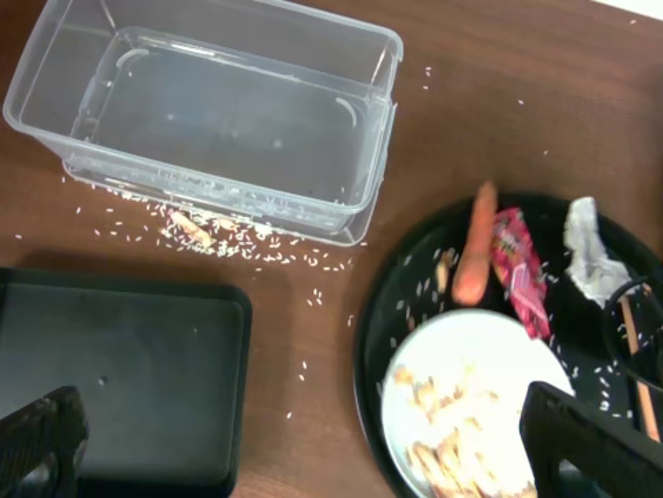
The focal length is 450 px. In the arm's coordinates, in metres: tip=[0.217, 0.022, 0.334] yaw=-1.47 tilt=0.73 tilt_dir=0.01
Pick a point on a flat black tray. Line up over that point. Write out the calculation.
Flat black tray: pixel (72, 361)
Going straight down, the gripper lands at: (278, 381)
Error right in the image ≈ -0.189 m
Error up in the image ≈ 0.015 m
Image right, in the arm's axes = (cos(yaw), sin(yaw)) = (cos(-1.47), sin(-1.47)) = (0.101, -0.995)
Image up, in the arm's axes = (-sin(yaw), cos(yaw)) = (0.995, 0.101)
Move = error right * image right + error up * image up = -0.189 * (0.101, -0.995) + 0.015 * (0.995, 0.101) = (-0.004, 0.190) m
Target = tip + move = (0.217, 0.022) + (-0.004, 0.190) = (0.213, 0.212) m
Distance to move = sqrt((-0.004)^2 + 0.190^2) = 0.190 m
Lined up before the move (within 0.02 m)? 0.190 >= 0.02, so no
